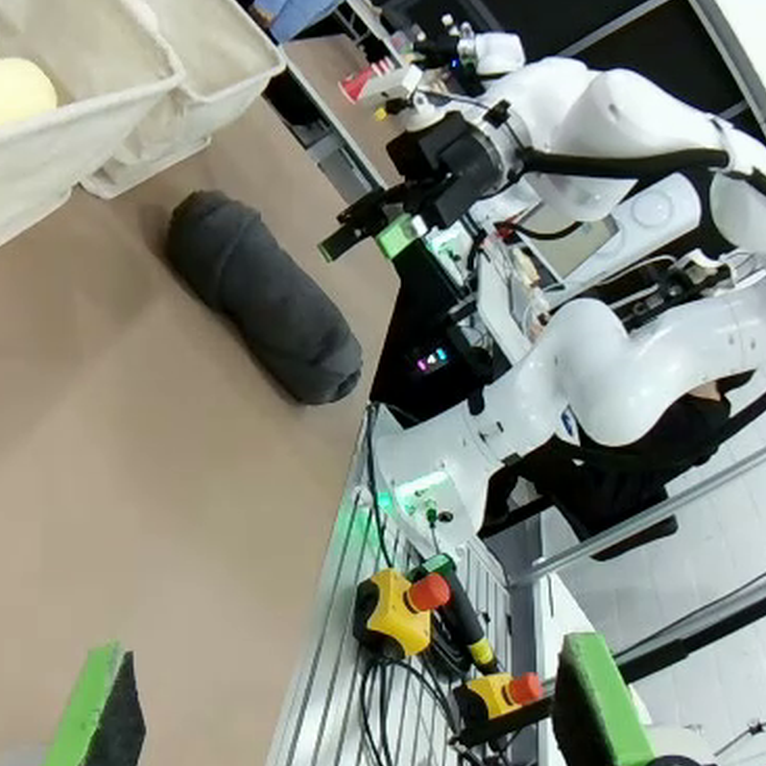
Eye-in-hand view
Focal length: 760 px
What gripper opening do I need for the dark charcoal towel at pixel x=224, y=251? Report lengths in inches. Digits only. 2.7
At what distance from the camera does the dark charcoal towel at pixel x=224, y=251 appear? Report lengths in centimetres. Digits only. 58.1
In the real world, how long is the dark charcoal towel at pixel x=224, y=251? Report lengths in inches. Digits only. 8.4
